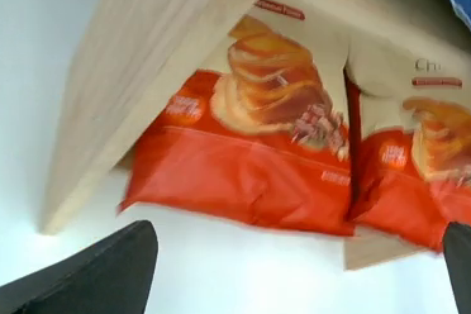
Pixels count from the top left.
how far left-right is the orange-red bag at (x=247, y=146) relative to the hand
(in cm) Left: 4.3 centimeters
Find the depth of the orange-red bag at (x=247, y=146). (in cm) About 34.6 centimeters
